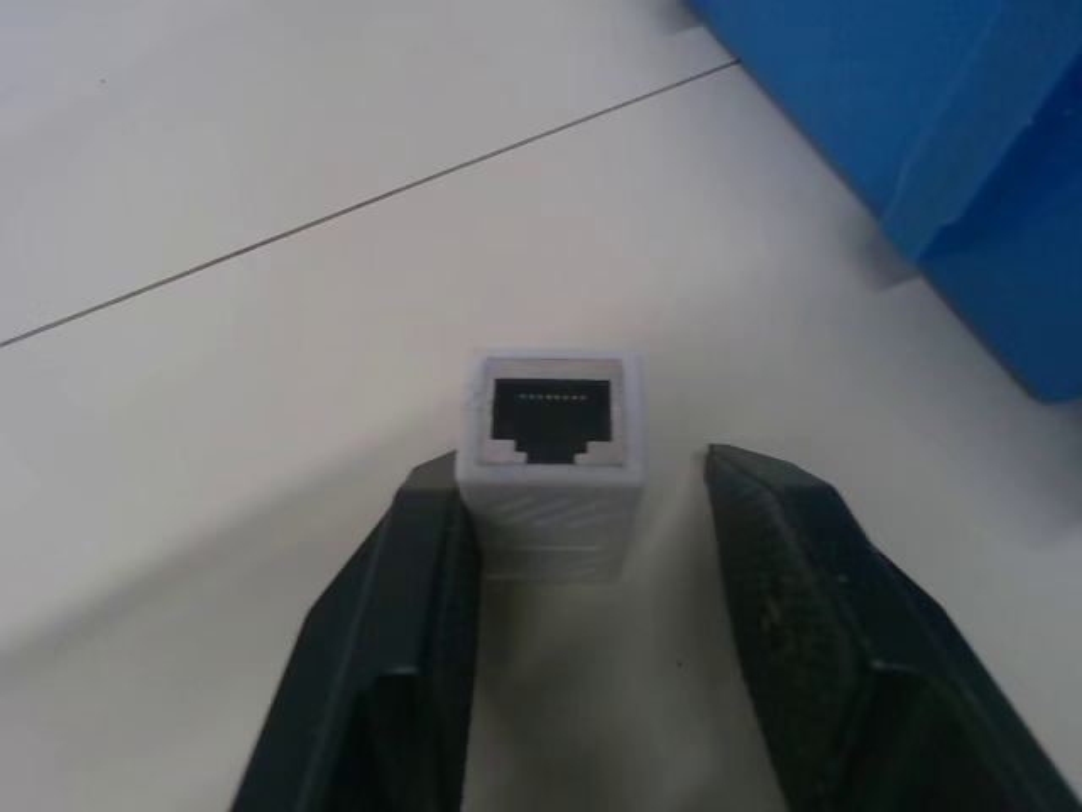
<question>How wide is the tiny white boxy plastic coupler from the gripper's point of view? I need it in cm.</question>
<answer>I'd say 2.1 centimeters.</answer>
